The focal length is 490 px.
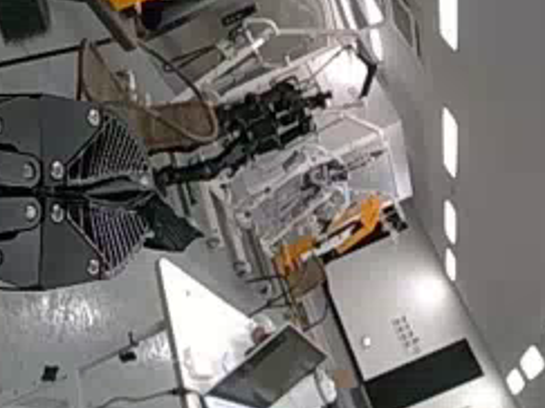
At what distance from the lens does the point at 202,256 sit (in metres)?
3.859

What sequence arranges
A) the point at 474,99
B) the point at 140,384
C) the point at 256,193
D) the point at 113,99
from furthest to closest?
the point at 256,193, the point at 474,99, the point at 140,384, the point at 113,99

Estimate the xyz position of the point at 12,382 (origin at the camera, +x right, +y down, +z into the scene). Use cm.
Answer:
(-83.0, 57.0, 162.9)

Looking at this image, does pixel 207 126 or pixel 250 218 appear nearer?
pixel 207 126

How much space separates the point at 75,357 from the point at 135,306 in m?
0.624

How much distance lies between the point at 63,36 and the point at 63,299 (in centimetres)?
182.2

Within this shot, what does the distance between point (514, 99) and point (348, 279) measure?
4.804 m

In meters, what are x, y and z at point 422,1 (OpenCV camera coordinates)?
(1.526, -2.065, 4.773)

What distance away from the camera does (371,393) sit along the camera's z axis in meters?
8.010

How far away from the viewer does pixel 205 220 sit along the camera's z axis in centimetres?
418.5

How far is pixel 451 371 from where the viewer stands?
7958 millimetres

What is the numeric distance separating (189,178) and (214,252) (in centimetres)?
92.7

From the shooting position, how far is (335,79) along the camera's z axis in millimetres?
5061

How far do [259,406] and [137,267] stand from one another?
5.467 ft

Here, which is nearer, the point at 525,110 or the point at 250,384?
the point at 250,384

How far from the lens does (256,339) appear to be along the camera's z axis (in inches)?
61.55

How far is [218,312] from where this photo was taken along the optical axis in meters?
1.382

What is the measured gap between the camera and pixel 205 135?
216.7cm

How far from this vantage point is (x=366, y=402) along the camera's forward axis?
8.010 metres

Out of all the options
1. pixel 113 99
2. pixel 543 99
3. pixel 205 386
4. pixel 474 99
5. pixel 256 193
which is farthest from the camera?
pixel 256 193

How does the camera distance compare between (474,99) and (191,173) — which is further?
(474,99)

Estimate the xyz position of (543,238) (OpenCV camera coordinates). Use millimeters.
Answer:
(2530, 325, 4372)

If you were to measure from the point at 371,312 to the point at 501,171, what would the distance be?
13.033 feet
